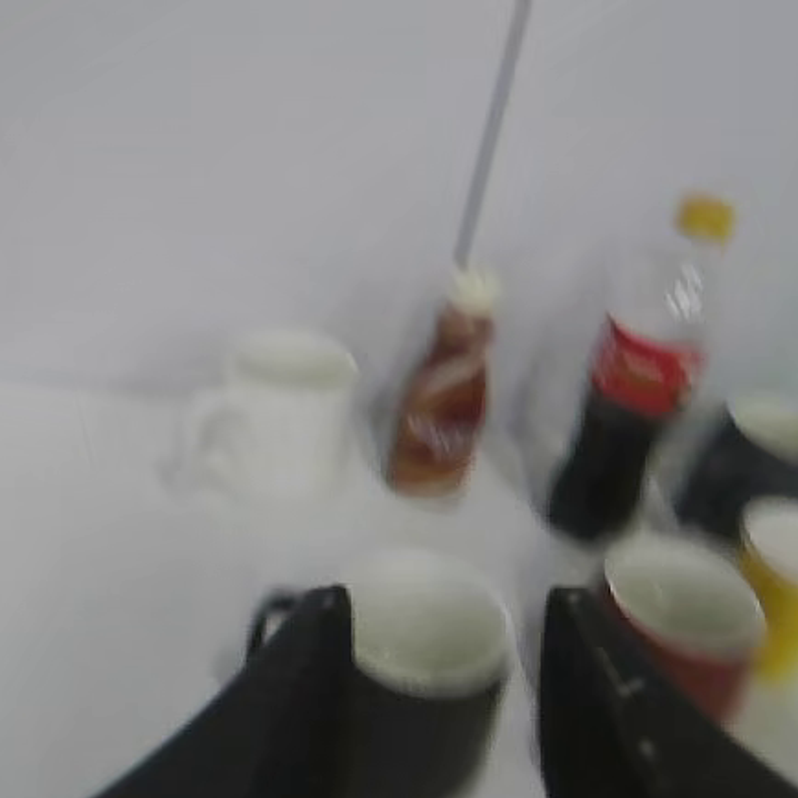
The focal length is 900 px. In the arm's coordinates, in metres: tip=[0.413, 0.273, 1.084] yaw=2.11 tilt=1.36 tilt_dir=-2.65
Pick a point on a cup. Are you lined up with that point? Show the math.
Cup: pixel (421, 727)
Where the gripper would land, going straight down: below the picture
Error right in the picture ≈ 0.039 m
Error up in the picture ≈ 0.149 m
Picture right, in the arm's axes = (cos(yaw), sin(yaw)) = (cos(2.11), sin(2.11)) = (-0.513, 0.858)
Picture up, in the arm's axes = (-sin(yaw), cos(yaw)) = (-0.858, -0.513)
Move = error right · picture right + error up · picture up = 0.039 · (-0.513, 0.858) + 0.149 · (-0.858, -0.513) = (-0.148, -0.043) m
New position = tip + move = (0.413, 0.273) + (-0.148, -0.043) = (0.265, 0.230) m
Length of the move = √((-0.148)² + (-0.043)²) = 0.154 m
Lined up (within 0.02 m)? 0.154 ≥ 0.02, so no
